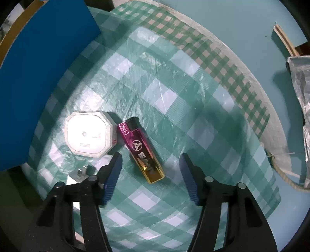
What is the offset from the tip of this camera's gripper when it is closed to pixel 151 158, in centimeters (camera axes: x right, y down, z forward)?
(0.0, 0.0, -0.2)

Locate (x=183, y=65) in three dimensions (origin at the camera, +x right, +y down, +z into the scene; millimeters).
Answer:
(41, -74, 132)

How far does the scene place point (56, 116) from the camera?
138mm

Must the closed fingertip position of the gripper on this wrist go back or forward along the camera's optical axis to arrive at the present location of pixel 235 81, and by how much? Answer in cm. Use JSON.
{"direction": "forward", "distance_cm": 31.8}

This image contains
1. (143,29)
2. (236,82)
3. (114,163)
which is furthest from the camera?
(236,82)

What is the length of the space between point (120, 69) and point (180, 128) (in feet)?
0.34

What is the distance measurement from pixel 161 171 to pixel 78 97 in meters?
0.14

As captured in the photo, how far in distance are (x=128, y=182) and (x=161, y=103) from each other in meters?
0.11

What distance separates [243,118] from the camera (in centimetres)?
13.1

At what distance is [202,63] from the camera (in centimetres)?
44.7

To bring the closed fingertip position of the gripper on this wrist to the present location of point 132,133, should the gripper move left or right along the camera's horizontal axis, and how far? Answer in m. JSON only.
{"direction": "left", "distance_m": 0.020}

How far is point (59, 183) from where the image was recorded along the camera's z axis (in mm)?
61

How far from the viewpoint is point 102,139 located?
117 mm

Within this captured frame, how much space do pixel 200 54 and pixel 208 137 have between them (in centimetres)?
48.0

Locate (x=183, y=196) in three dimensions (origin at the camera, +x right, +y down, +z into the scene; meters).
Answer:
(0.044, 0.096, 0.137)

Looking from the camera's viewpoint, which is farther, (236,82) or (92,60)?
(236,82)

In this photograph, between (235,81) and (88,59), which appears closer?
(88,59)

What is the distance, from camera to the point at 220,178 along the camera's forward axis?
13.6cm

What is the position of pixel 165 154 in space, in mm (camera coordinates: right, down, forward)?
(17, 35, 137)

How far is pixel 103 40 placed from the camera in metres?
0.13

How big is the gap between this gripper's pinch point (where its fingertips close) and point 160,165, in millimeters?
13

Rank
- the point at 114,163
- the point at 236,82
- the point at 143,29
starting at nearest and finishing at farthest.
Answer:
the point at 114,163 → the point at 143,29 → the point at 236,82

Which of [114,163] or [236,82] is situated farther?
[236,82]

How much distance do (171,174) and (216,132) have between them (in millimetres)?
77

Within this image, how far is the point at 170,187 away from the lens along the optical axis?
138 mm

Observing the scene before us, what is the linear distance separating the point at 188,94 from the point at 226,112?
58 mm

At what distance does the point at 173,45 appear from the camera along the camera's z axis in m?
0.13
